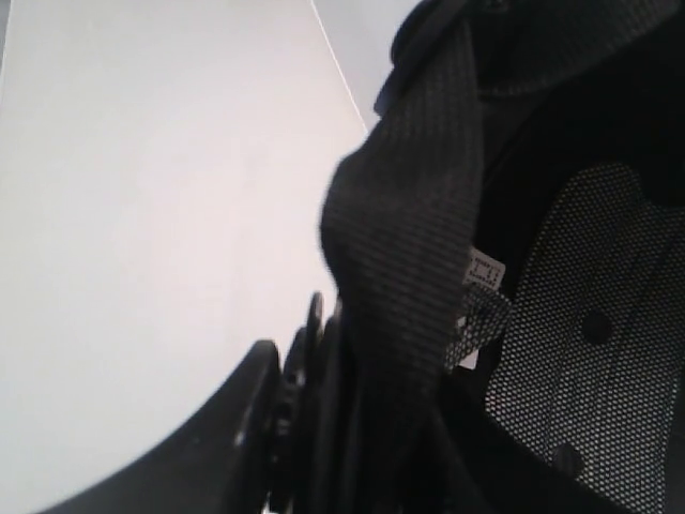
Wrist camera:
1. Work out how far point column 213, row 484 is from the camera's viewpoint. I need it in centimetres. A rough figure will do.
6 centimetres
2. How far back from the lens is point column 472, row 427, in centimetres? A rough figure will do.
8 centimetres
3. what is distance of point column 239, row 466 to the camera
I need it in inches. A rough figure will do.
3 inches
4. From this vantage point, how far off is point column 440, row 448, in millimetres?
76 millimetres
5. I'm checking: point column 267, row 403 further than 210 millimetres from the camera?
no
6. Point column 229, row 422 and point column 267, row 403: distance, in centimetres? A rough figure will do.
1 centimetre
